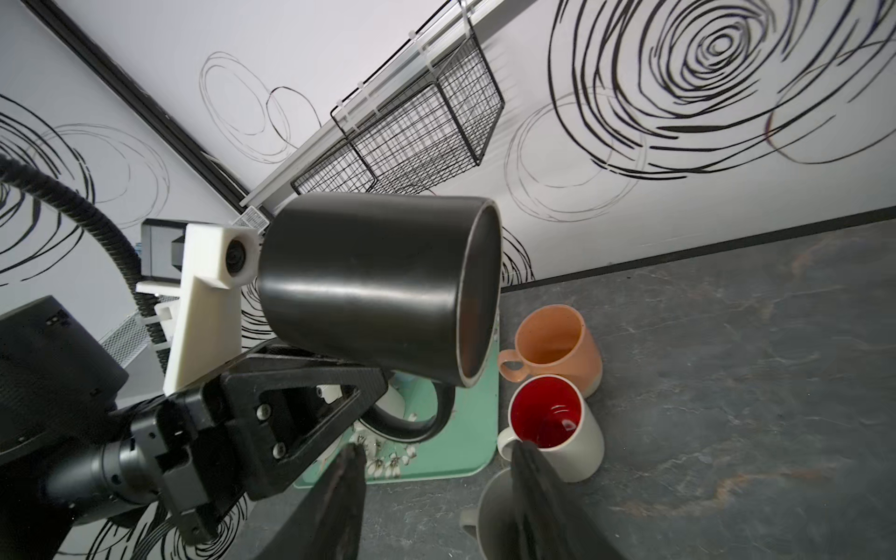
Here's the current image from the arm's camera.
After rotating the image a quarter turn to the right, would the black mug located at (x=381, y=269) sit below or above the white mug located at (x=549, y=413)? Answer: Above.
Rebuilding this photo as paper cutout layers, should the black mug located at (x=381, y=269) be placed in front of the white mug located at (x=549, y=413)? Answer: Yes.
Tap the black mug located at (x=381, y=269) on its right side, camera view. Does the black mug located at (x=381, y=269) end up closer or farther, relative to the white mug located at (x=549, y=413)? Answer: Farther.
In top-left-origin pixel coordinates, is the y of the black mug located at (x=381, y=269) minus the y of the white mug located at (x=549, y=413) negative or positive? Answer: Negative.
